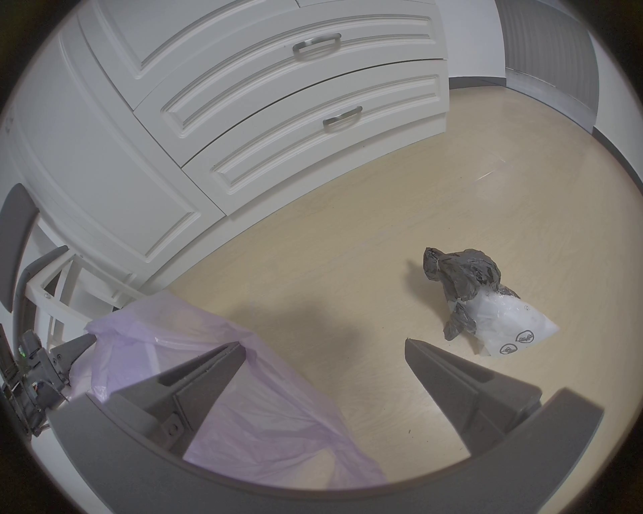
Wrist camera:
What's the distance from my viewpoint to the spot at 261,158 (millimetres)?

376

Check whether the distance from the camera to the spot at 386,403 is below 80 millimetres.

no

Estimate the distance from the camera to the spot at 377,211. (Unit: millimetres)

380

